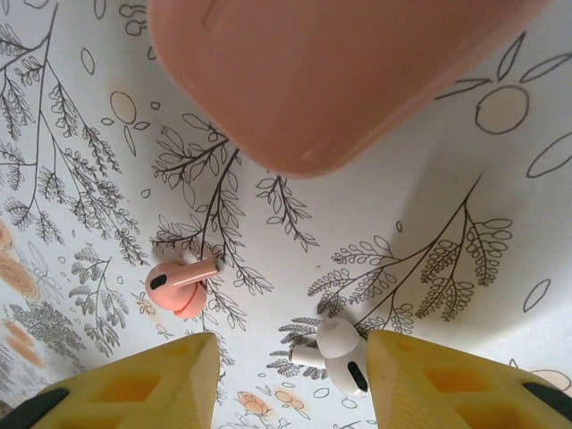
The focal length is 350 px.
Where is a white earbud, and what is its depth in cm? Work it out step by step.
Pixel: (340, 351)
Edges: (328, 374), (355, 328)
Apparent size = √((355 - 328)² + (374 - 328)²) = 53 px
Physical size ≈ 1.7 cm
Depth = focal length · physical size / apparent size = 350 · 1.7 / 53 = 11.2 cm
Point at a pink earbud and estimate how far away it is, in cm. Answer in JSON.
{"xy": [179, 284], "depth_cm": 11.2}
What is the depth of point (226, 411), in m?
0.19
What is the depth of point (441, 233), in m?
0.08
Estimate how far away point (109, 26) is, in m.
0.08
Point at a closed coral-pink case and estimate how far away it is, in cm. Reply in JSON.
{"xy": [331, 71], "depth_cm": 5.8}
